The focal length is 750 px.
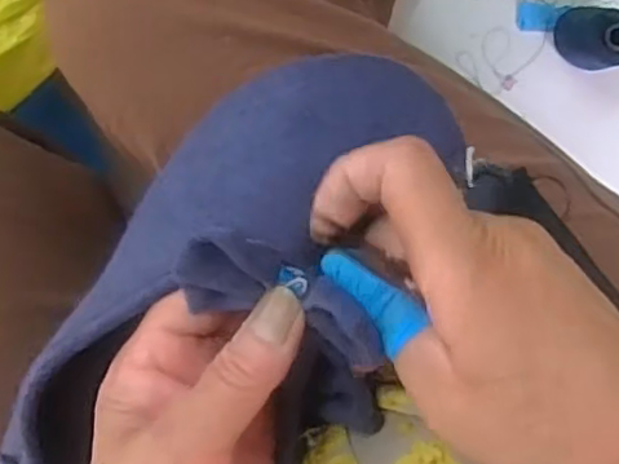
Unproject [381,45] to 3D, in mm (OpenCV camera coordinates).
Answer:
(32, -82, 321)

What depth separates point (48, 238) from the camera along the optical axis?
1.341ft

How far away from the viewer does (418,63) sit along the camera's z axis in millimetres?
326

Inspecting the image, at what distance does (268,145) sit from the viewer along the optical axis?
0.257 metres

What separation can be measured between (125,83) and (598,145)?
60.5cm

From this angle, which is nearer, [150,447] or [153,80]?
[150,447]

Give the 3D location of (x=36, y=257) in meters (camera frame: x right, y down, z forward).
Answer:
(-0.138, 0.011, 0.400)

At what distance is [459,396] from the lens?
22.1 cm

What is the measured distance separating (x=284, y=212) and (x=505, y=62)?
1.861 ft

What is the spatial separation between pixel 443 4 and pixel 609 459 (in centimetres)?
61.7

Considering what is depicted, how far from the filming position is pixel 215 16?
0.297 m

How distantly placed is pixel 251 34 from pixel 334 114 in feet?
0.231

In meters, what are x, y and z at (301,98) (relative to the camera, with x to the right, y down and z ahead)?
(-0.002, -0.046, 0.253)

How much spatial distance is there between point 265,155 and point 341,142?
1.04 inches

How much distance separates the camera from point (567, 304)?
0.723ft

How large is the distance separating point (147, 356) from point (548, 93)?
2.017 feet

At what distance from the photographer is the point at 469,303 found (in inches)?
8.36

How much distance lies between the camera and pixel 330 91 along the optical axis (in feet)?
0.832

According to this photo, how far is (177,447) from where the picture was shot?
23.8 centimetres
